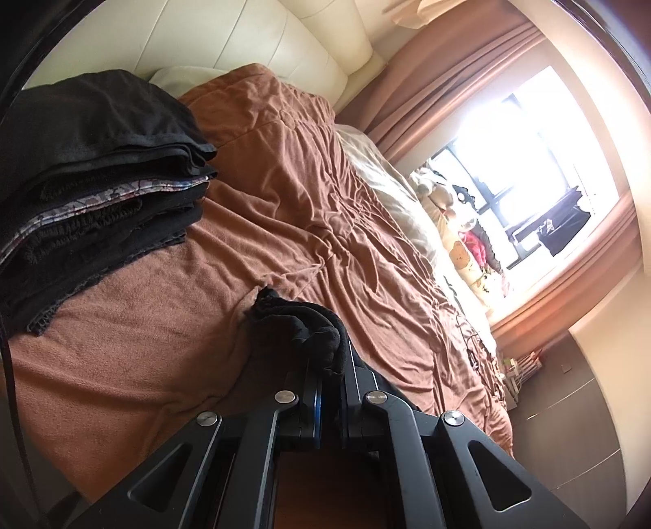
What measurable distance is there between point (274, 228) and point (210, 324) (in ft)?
0.729

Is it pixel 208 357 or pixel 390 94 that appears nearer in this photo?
pixel 208 357

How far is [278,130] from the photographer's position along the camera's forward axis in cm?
37.9

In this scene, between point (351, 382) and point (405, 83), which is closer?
point (351, 382)

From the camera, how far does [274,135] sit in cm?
37.3

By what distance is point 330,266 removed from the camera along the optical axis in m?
0.484

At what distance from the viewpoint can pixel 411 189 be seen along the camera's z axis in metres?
1.297

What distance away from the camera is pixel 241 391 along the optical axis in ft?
0.712

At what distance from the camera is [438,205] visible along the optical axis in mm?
1502

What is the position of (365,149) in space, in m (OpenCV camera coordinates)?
(0.179, -0.607, 1.018)

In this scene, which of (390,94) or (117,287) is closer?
(117,287)

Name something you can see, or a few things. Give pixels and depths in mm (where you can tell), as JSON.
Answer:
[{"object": "pants", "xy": [301, 321]}, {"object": "cream headboard", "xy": [243, 36]}, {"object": "bed cover", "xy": [284, 195], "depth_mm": 424}]

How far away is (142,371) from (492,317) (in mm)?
2005

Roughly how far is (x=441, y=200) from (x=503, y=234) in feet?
3.601

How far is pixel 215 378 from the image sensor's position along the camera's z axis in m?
0.209

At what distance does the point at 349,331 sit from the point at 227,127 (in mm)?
396

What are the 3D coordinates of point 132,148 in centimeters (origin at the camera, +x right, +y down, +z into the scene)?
(-12.2, -8.4, 10.5)

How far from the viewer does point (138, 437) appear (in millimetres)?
122
